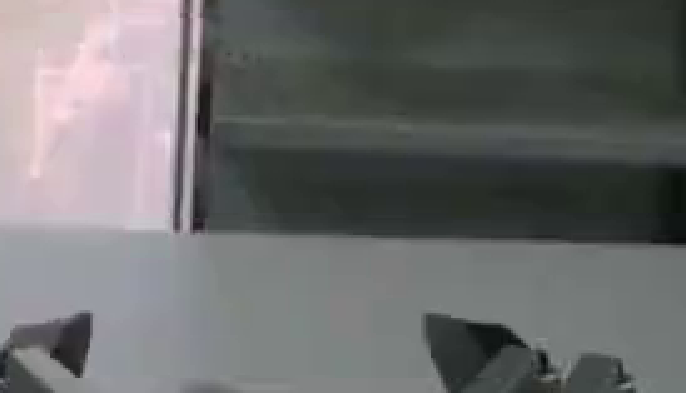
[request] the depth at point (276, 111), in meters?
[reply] 1.17m
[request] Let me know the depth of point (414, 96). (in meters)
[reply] 1.33m
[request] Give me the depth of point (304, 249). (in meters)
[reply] 0.59m
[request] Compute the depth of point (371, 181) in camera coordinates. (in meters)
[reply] 1.56m
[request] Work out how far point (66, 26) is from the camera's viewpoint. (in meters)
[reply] 1.57m
